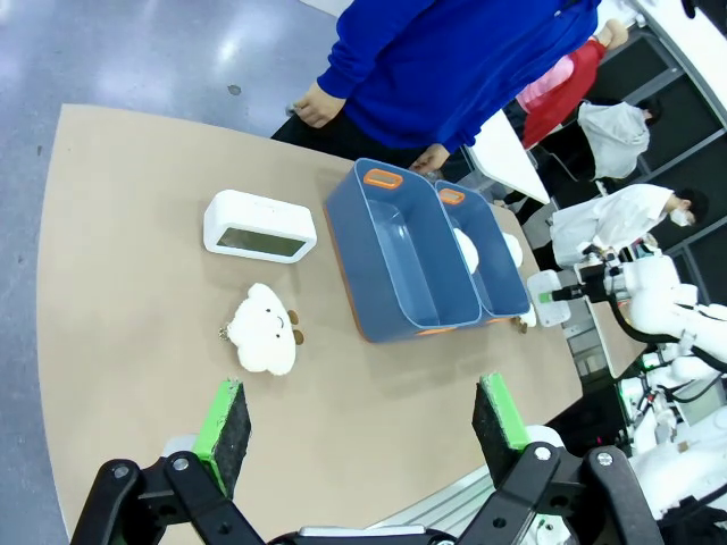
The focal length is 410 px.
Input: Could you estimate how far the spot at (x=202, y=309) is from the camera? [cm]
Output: That's 44.8 centimeters.
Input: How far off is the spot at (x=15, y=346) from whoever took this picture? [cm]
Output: Roughly 89.7 centimeters from the viewpoint.
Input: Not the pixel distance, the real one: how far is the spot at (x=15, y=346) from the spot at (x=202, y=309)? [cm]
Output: Roughly 97.5 centimeters in a straight line.
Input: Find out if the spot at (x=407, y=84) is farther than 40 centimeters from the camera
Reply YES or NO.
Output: YES
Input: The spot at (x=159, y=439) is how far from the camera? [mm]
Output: Depth: 354 millimeters.
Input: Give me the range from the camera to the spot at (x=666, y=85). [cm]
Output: That's 272.6 centimeters.
